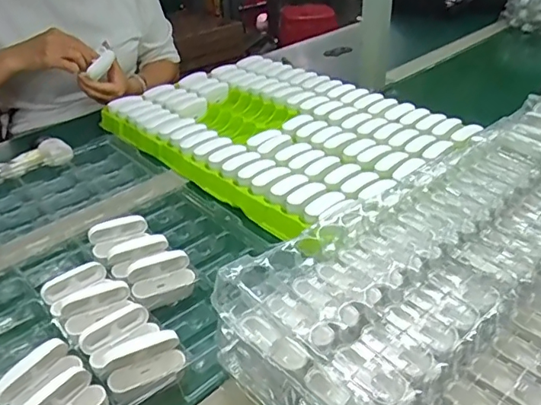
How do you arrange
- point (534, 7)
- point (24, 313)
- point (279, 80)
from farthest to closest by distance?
point (534, 7), point (279, 80), point (24, 313)

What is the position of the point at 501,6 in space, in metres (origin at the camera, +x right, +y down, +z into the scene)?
(0.613, -0.520, 1.369)

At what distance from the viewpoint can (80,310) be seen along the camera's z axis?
19.53 inches

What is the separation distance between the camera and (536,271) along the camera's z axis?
0.463 m

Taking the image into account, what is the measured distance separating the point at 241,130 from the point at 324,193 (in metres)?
0.255

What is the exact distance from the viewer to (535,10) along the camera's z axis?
4.411 feet

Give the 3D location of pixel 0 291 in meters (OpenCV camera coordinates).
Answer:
(-0.300, 0.099, 0.574)

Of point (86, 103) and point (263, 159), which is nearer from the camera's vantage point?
point (263, 159)

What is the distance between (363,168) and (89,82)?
1.666 ft

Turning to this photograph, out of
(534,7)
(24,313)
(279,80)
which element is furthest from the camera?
(534,7)

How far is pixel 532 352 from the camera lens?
1.254 ft

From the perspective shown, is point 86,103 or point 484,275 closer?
point 484,275

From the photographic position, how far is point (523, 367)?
37.2 cm

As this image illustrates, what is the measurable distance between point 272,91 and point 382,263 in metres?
0.549

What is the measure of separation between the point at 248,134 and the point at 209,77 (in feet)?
0.711

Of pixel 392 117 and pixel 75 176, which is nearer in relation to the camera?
pixel 75 176

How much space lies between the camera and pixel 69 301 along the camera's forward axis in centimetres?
49.5

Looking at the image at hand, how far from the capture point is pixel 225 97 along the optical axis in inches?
38.19

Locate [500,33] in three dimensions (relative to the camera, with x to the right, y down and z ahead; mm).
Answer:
(646, -473, 1446)

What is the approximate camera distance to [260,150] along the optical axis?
76.7 centimetres

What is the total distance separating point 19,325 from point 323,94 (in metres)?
0.621

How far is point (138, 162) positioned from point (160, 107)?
0.618ft

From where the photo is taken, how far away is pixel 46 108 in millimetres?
1007
